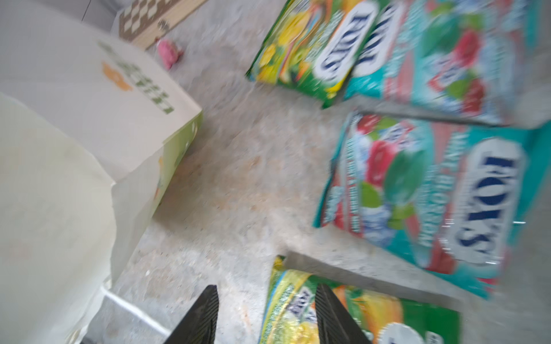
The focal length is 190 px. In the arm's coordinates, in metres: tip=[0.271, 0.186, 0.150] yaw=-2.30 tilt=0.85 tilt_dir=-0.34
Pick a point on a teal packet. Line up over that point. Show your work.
Teal packet: at (431, 202)
Spot straight below the gripper: (312, 268)
Error right in the image ~ 0.111 m
Error up in the image ~ 0.055 m
Image right, in the arm's axes = (cos(yaw), sin(yaw)) = (cos(-2.30), sin(-2.30)) = (-0.666, -0.746)
Image up, in the arm's axes = (-sin(yaw), cos(yaw)) = (0.746, -0.666)
Move = error right * image right + error up * image up = 0.111 * (-0.666, -0.746) + 0.055 * (0.746, -0.666) = (-0.033, -0.119) m
New position = tip + move = (0.271, 0.186) + (-0.033, -0.119) = (0.238, 0.067) m
Distance to move = sqrt((-0.033)**2 + (-0.119)**2) = 0.123 m
Lined up before the move (within 0.02 m)? 0.123 >= 0.02, so no
